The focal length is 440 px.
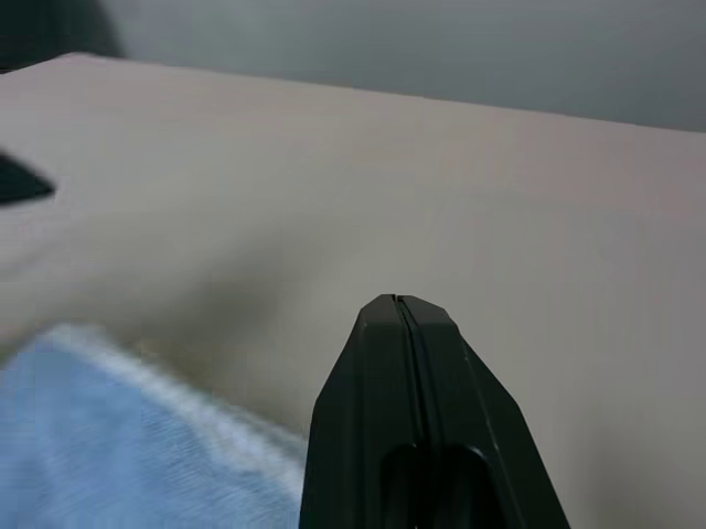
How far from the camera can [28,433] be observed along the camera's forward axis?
18.5cm

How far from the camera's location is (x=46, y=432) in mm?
185

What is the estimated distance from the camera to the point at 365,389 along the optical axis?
6.4cm

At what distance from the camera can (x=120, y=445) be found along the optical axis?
178 mm

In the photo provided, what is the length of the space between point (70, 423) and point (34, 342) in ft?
0.205

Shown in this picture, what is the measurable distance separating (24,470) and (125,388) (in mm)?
47

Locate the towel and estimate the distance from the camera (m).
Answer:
(100, 441), 0.180 m

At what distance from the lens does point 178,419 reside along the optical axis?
18.5cm

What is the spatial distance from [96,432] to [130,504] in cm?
3.6

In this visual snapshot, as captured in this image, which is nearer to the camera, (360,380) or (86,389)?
(360,380)

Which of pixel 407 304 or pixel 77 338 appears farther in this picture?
pixel 77 338

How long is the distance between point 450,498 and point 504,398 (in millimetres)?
16

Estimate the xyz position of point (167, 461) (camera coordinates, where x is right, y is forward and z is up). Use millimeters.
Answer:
(-72, 171, -79)

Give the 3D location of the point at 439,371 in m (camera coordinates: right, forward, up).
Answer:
(0.014, 0.066, -0.016)

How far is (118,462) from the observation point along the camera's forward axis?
0.573 ft

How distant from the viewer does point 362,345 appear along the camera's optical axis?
0.233 feet

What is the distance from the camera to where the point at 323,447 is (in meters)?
0.061

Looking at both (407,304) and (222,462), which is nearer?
(407,304)
